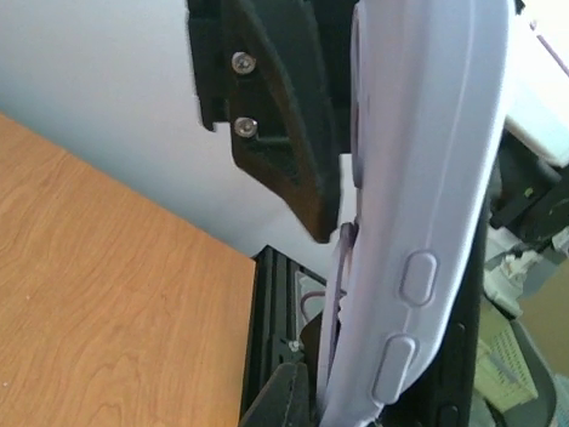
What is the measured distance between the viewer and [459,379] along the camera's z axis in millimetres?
67

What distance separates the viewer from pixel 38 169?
633mm

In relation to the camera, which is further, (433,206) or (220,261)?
(220,261)

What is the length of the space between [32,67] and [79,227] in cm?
26.3

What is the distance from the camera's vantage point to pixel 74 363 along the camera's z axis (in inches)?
18.18

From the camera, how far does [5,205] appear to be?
555mm

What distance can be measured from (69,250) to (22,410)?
203 mm

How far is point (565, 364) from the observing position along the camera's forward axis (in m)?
2.746

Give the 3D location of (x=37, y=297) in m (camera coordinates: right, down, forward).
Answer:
(-0.247, 0.084, 0.491)

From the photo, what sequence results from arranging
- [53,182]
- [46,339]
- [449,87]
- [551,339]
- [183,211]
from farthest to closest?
1. [551,339]
2. [183,211]
3. [53,182]
4. [46,339]
5. [449,87]

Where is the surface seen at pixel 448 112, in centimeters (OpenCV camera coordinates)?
(1.7, -1.1, 4.8)

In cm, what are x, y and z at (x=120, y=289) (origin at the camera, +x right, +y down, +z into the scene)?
(-18.9, 8.8, 56.6)

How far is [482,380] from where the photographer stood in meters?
0.908

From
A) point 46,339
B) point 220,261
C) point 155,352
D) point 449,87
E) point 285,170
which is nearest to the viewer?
point 449,87

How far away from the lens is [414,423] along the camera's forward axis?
6.5cm

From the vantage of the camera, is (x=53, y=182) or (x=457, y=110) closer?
(x=457, y=110)

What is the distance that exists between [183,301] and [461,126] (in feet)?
1.963

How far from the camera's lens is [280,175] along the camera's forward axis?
0.131 metres

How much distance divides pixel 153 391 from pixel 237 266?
0.282 meters

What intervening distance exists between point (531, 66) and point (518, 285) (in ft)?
4.362

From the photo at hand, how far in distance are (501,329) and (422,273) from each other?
4.034 ft

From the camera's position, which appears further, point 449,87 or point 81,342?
point 81,342

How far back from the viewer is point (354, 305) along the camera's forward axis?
0.201 feet
